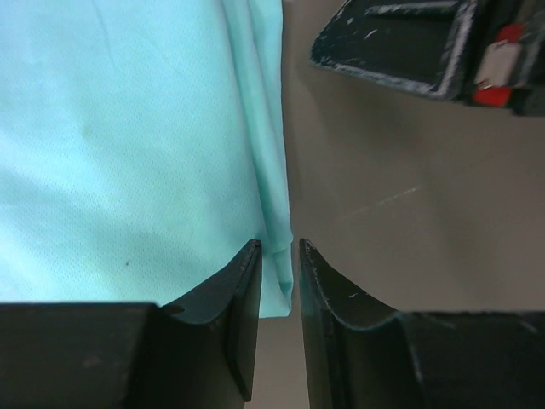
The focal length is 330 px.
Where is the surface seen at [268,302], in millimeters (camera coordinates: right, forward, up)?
(-4, 165, -48)

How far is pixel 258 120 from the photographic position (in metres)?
0.157

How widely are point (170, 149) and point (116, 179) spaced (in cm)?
2.9

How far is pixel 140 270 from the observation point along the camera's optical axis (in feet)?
0.510

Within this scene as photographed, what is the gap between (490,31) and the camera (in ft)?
0.279

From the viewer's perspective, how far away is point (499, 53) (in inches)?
3.15

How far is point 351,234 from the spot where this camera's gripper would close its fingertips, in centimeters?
4.5

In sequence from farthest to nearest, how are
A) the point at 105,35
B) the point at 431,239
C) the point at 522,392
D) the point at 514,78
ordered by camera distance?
1. the point at 431,239
2. the point at 105,35
3. the point at 514,78
4. the point at 522,392

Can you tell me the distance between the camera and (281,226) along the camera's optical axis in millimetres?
166

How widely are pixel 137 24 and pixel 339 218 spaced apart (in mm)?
132

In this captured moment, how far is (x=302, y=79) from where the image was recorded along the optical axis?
0.173 meters

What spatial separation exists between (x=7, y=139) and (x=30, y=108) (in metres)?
0.018

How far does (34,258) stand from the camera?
15.6cm

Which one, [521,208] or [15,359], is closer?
[15,359]

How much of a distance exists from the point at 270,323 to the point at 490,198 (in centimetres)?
13.1

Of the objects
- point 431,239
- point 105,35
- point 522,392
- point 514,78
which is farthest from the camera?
point 431,239

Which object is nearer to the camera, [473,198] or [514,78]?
[514,78]

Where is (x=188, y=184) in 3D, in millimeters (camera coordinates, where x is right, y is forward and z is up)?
(-40, 153, 9)

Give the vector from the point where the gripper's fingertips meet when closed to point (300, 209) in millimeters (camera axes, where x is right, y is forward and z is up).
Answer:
(11, 27, 17)

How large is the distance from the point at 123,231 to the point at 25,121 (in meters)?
0.068

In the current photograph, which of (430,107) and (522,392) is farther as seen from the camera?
(430,107)

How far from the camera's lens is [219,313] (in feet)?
0.226

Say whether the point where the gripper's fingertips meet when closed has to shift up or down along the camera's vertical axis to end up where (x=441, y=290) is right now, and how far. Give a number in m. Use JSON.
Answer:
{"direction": "down", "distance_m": 0.025}

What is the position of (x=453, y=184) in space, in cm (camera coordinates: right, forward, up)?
(9.0, 16.8, 1.0)

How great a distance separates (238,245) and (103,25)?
11.8 centimetres

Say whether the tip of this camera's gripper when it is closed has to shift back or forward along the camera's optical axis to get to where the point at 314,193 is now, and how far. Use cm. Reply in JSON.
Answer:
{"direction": "forward", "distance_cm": 2.6}

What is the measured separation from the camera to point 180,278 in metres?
0.157
